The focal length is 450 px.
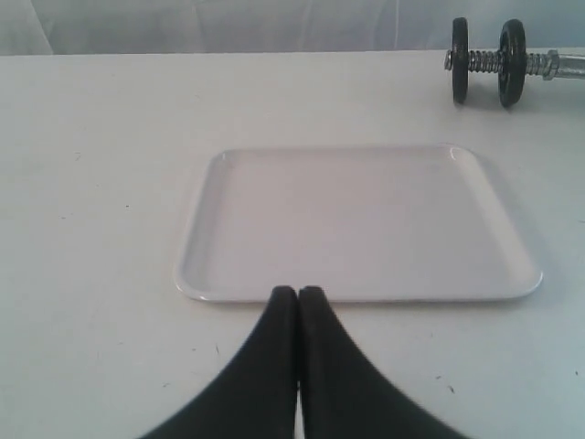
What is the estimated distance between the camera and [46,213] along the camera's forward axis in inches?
15.38

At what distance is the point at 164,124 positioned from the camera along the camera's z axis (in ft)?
1.713

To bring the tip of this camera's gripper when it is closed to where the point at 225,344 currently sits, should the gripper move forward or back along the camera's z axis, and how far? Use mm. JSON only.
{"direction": "forward", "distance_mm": 160}

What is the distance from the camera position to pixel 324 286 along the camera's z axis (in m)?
0.315

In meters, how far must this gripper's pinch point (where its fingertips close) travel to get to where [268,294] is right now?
0.188

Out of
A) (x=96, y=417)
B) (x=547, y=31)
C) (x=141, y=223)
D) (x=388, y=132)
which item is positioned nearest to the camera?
(x=96, y=417)

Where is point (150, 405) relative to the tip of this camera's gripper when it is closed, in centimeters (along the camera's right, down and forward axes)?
(-7.9, 8.1, 13.0)

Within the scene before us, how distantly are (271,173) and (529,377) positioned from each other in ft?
0.866

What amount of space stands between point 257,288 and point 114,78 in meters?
0.464

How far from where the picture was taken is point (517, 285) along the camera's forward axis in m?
0.311

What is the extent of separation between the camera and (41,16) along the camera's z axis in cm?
70.9

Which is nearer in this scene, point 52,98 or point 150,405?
point 150,405

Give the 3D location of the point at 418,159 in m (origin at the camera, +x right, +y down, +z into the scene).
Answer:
(0.126, -0.039, 0.446)

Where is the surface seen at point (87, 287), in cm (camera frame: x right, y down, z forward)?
(-14.4, 6.2, 32.0)

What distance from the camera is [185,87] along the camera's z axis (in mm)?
612

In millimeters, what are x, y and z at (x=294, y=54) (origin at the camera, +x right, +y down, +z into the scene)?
(6, -228, 710)

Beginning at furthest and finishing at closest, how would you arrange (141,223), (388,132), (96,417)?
(388,132), (141,223), (96,417)

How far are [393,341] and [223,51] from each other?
583 mm

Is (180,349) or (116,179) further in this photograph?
(116,179)

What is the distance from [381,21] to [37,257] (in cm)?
57.2

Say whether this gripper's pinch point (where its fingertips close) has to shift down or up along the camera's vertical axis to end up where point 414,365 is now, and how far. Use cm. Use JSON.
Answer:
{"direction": "down", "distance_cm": 6.6}

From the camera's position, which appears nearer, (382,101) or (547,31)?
(382,101)

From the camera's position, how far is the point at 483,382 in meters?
0.257

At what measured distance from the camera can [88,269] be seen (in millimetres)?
334

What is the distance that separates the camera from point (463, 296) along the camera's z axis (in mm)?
298

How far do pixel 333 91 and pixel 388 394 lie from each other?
55.2cm

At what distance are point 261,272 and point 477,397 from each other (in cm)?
15.7
